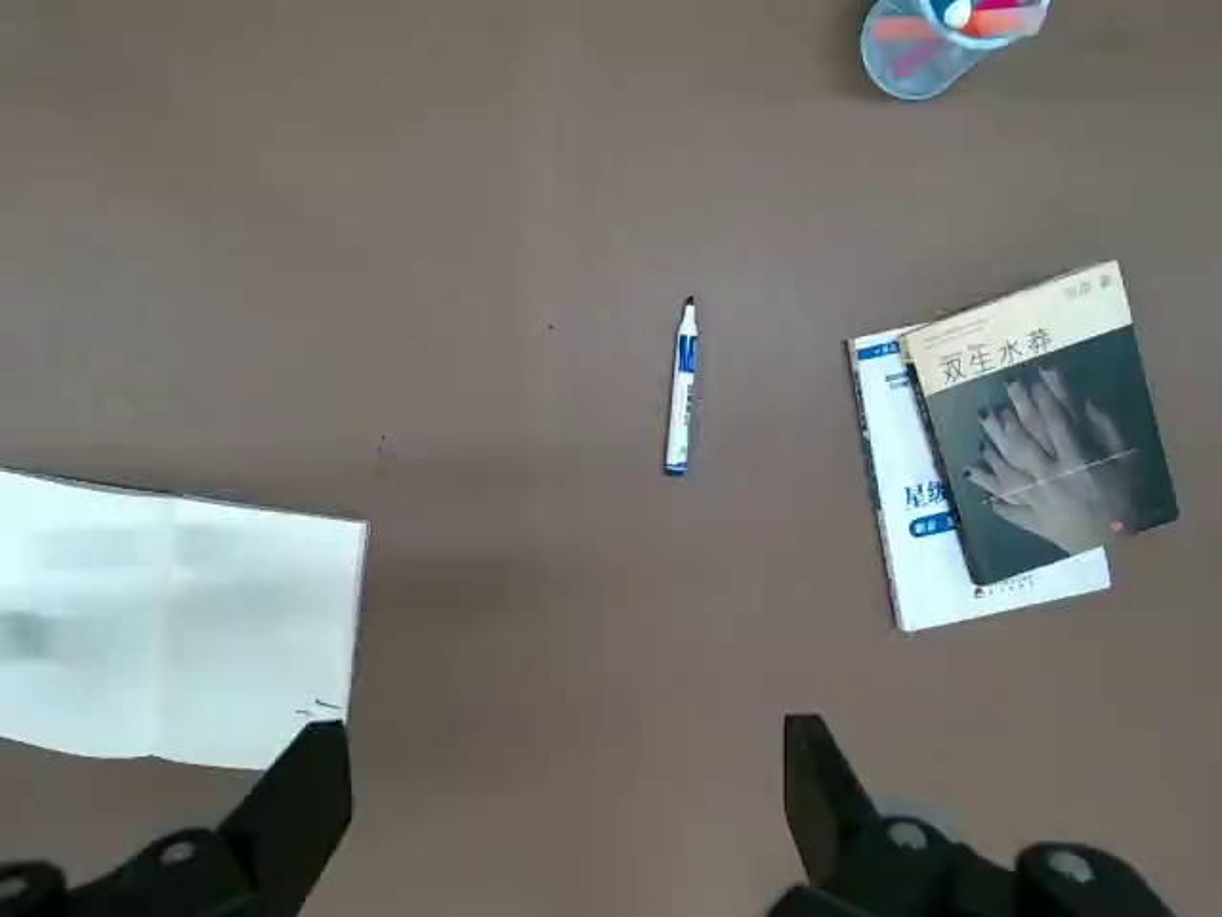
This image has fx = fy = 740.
1. I'd like to know the width of the dark-covered book.
A. 342 mm
B. 708 mm
C. 165 mm
D. 80 mm
C.
2. Estimate the distance from the camera to the marker at (684, 339).
A. 324 mm
B. 566 mm
B.
3. What is the direct line distance between the marker at (684, 339) and the page at (83, 549)?
A. 491 mm
B. 49 mm
C. 106 mm
D. 229 mm
A.
